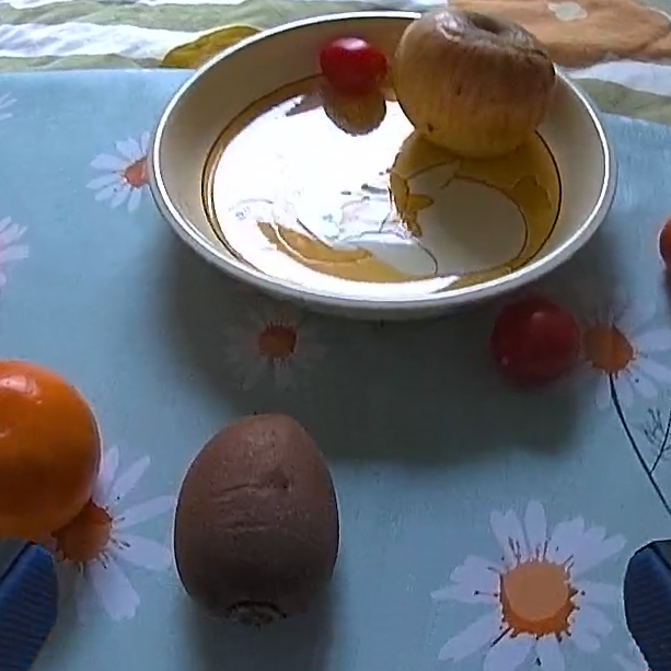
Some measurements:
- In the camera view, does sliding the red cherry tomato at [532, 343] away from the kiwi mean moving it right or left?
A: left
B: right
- B: right
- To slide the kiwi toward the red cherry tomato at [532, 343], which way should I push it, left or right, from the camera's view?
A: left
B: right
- B: right
